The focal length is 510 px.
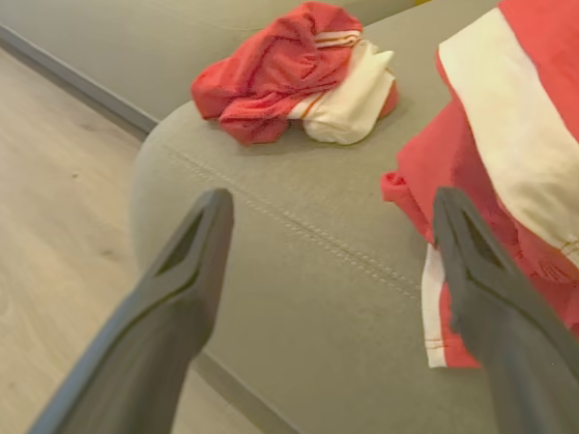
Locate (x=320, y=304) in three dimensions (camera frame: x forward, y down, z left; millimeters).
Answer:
(420, 68, -25)

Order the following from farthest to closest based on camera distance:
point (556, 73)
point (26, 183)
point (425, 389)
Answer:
point (26, 183), point (425, 389), point (556, 73)

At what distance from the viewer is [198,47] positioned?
80.4cm

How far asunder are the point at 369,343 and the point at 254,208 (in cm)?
15.0

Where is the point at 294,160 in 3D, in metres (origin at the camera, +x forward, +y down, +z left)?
(0.467, -0.053, -0.004)

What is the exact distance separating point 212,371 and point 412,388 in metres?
0.376

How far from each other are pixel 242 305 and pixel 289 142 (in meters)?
0.157

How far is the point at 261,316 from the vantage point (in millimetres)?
478

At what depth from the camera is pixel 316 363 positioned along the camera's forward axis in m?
0.450

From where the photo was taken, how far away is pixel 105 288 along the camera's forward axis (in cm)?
82.8

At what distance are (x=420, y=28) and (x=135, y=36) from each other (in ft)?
1.689

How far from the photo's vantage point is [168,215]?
521 millimetres

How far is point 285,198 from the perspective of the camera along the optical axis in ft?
1.464

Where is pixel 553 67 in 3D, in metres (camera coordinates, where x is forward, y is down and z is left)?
(0.167, -0.053, -0.094)

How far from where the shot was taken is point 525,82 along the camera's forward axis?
176 mm

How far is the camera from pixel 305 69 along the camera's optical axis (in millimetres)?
445

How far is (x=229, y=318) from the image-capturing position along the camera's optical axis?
20.46 inches

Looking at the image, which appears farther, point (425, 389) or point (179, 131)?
point (179, 131)

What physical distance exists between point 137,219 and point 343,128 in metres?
0.266

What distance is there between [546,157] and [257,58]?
13.63 inches

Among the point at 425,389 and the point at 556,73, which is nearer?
the point at 556,73

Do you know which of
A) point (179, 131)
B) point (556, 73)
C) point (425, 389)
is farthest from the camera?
point (179, 131)
